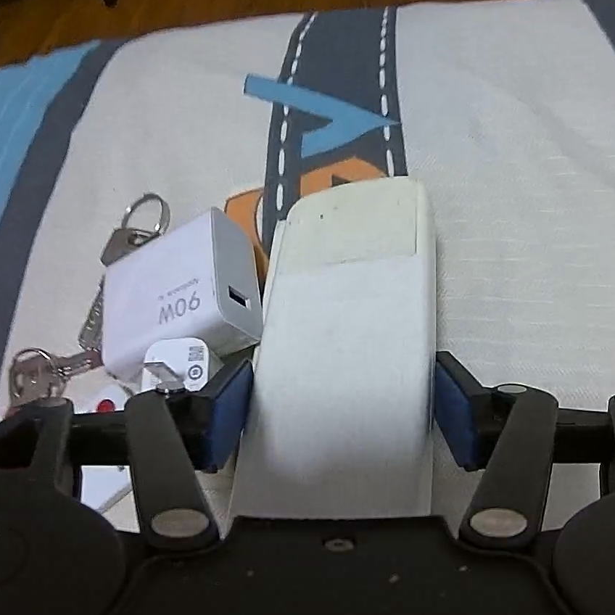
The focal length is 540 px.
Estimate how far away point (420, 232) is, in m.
0.157
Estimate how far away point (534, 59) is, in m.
0.268
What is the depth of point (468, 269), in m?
0.208
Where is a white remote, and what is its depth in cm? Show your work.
Position in the image: (351, 307)
Opposite edges: (260, 344), (436, 350)
Size in pixels = √((436 − 260)² + (350 − 344)²) = 176 px
Actual size ≈ 4.7 cm
Distance from the camera = focal length × actual size / size in pixels = 540 × 4.7 / 176 = 14.4 cm
